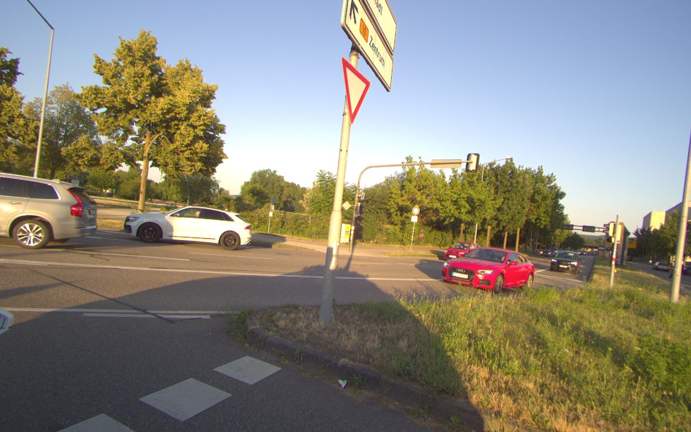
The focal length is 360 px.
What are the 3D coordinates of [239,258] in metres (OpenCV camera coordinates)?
(-3.86, 1.14, 12.81)

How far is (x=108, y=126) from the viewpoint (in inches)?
782

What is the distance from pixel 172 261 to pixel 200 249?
431 cm

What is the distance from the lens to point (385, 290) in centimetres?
937

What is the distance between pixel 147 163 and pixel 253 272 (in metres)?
14.5

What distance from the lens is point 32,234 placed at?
8.88m

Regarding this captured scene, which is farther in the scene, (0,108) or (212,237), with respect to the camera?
(0,108)

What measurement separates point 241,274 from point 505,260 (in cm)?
914

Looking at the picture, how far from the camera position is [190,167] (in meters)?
19.8

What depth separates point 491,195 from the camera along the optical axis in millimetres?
34812

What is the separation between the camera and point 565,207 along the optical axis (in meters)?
54.3

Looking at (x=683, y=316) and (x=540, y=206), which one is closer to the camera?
(x=683, y=316)

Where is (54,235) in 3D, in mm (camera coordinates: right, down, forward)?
(-7399, 247, 8985)

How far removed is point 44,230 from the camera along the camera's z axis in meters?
8.89

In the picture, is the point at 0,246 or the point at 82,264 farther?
the point at 0,246

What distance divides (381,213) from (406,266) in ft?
62.2

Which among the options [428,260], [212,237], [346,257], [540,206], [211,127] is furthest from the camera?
[540,206]

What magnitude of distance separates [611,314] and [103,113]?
2430cm

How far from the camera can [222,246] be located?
54.0ft

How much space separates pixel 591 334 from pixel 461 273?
5.63 m

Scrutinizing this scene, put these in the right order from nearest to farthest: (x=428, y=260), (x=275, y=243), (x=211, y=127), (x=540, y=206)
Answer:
(x=275, y=243)
(x=211, y=127)
(x=428, y=260)
(x=540, y=206)

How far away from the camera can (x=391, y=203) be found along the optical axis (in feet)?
112

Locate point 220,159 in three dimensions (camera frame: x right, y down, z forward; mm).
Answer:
(-8024, -4031, 22460)
